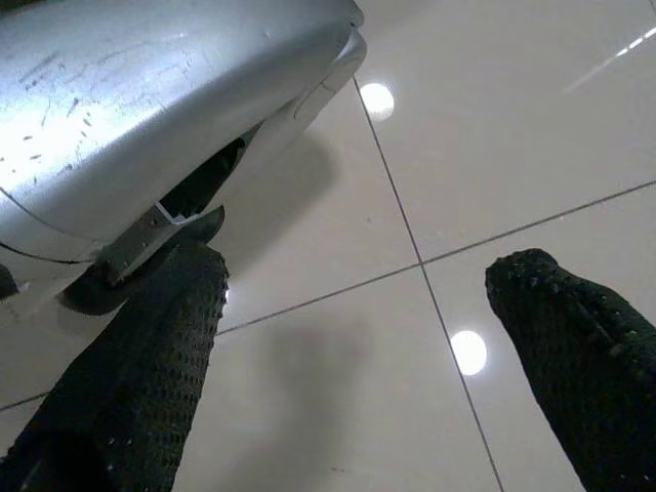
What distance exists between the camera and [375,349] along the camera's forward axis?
1.742 feet

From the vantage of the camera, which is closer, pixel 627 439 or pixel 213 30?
pixel 627 439

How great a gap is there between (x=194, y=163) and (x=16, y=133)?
6.6 centimetres

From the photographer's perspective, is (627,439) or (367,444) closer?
(627,439)

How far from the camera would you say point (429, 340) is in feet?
1.780

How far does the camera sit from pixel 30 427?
5.7cm

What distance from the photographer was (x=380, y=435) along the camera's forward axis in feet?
1.672

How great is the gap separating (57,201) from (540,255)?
0.148 m

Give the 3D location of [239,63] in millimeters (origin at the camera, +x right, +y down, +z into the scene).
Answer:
(-37, -76, 179)

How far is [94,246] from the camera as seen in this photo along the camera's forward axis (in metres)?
0.174

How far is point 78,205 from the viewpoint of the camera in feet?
0.486

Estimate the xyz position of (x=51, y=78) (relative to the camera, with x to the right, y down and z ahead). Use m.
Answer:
(-0.091, -0.054, 0.139)

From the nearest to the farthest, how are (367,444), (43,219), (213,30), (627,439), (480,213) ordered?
(627,439) < (43,219) < (213,30) < (367,444) < (480,213)

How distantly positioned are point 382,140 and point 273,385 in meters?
0.352

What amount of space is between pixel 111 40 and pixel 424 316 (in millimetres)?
479

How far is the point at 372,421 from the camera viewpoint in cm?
51.1

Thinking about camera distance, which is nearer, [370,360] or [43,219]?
[43,219]

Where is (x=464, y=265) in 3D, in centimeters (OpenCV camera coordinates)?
(18.7, 3.3, 56.8)

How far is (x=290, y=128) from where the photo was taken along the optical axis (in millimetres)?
313

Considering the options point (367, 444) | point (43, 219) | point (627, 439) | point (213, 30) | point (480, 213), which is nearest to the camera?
point (627, 439)

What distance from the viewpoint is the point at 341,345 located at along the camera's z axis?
0.526 meters

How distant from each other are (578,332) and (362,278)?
0.472 metres

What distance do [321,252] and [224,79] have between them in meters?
0.375
